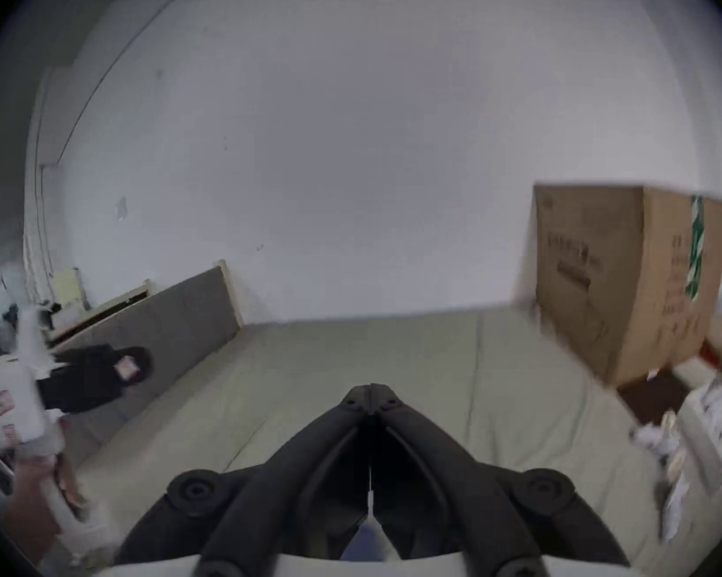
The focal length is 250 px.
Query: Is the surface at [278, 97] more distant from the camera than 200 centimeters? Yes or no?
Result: no
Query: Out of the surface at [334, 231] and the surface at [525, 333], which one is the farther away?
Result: surface at [334, 231]
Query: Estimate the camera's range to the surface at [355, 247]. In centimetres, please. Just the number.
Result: 105.4
